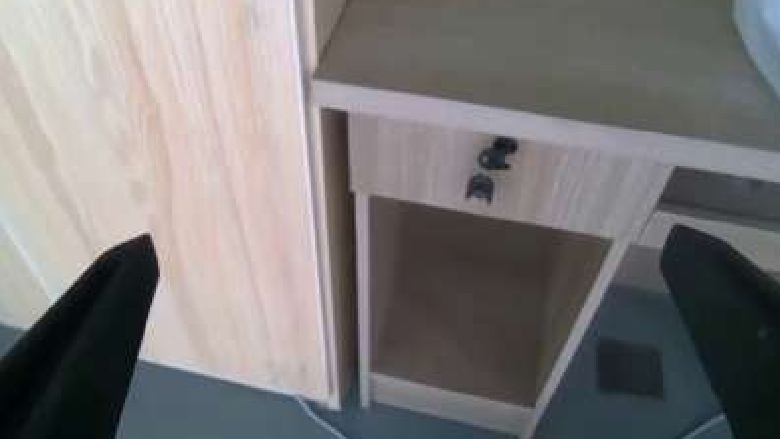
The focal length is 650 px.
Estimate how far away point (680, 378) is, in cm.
118.5
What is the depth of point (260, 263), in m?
0.806
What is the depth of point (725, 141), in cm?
52.4
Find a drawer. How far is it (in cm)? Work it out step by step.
Location: (569, 188)
Edge pixels: (351, 153), (654, 203)
Apparent size = √((654 − 351)² + (203 − 153)²) = 307 px
Actual size ≈ 29.3 cm
Distance = focal length × actual size / apparent size = 650 × 29.3 / 307 = 62.0 cm
